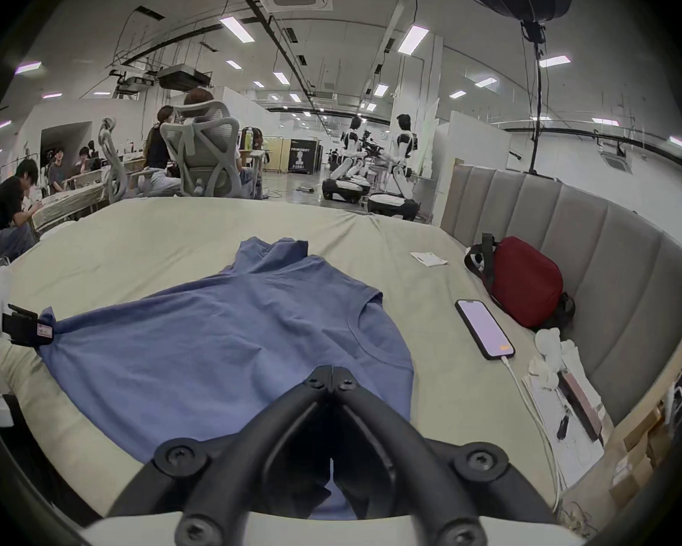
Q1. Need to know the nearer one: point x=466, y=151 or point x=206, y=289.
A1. point x=206, y=289

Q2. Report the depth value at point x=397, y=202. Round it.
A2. ~2.8 metres

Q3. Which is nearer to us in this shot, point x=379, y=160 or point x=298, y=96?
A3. point x=379, y=160

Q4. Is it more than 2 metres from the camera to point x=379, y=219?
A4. no

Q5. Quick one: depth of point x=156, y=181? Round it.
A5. ~1.2 metres

